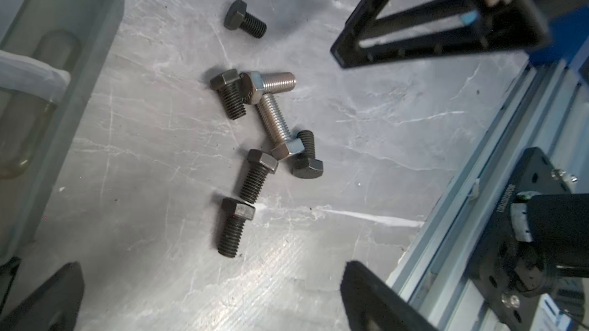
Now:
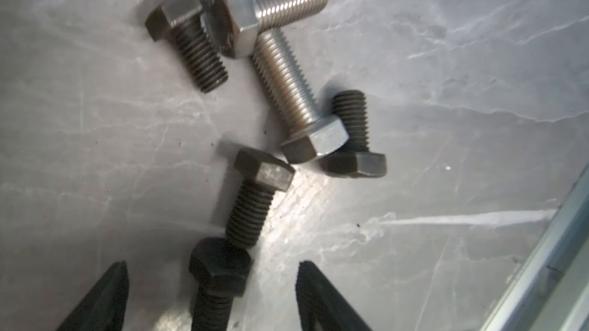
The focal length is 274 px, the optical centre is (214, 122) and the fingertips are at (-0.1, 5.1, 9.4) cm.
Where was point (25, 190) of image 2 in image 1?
[137, 154]
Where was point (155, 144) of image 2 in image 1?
[205, 143]
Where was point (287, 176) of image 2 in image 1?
[274, 162]
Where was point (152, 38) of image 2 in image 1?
[210, 89]
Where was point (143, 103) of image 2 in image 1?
[201, 120]
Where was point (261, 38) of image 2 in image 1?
[263, 97]
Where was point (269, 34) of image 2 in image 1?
[267, 95]
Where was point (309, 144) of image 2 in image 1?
[285, 147]
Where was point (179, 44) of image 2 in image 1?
[223, 93]
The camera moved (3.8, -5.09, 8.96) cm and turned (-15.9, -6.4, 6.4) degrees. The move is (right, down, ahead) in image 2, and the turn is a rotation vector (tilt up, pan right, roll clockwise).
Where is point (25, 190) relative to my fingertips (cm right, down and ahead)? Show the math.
Match in image 1: (137, 154)
Lens distortion: small
With the camera's turn undone = (137, 154) rotated by (15.9, 6.4, -6.4) degrees = (169, 84)
Parallax in x = 169 − 25 = 144 px
Pixels from centre = 169 − 214 = -45 px
Depth = (focal length × move right − pixels from centre × move ahead) ÷ parallax = (274 × 3.8 − (-45) × 8.96) ÷ 144 = (1041.2 − (-403.2)) ÷ 144 = 1444.4 ÷ 144 = 10.0 cm
Right of the camera ≈ -6.9 cm
Down from the camera ≈ 2.3 cm
Offset = (right, down, depth) − fingertips = (-6.9, 2.3, 10.0) − (-0.1, 5.1, 9.4) = (-6.8, -2.8, 0.6) cm
Between the fingers? no
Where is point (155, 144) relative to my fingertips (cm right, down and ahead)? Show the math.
Match in image 1: (205, 143)
Lens distortion: small
With the camera's turn undone = (205, 143) rotated by (15.9, 6.4, -6.4) degrees = (234, 65)
Parallax in x = 234 − 155 = 79 px
Pixels from centre = 234 − 214 = 20 px
Depth = (focal length × move right − pixels from centre × move ahead) ÷ parallax = (274 × 3.8 − 20 × 8.96) ÷ 79 = (1041.2 − 179.2) ÷ 79 = 862 ÷ 79 = 10.9 cm
Right of the camera = (x − centre x) × depth ÷ focal length = (155 − 214) × 10.9 ÷ 274 = -2.3 cm
Down from the camera = (y − centre y) × depth ÷ focal length = (144 − 122) × 10.9 ÷ 274 = 0.9 cm
Offset = (right, down, depth) − fingertips = (-2.3, 0.9, 10.9) − (-0.1, 5.1, 9.4) = (-2.2, -4.2, 1.5) cm
Between the fingers? no
